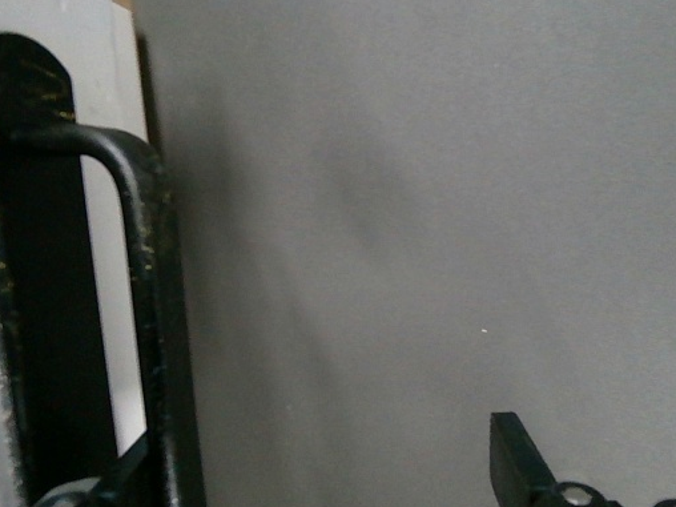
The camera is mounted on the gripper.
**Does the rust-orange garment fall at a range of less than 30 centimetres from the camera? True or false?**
I don't see any rust-orange garment in this image.

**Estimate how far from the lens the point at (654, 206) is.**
The depth is 22.9 centimetres.

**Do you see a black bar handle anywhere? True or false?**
True.

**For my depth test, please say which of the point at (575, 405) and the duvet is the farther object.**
I don't see the duvet anywhere in the frame.

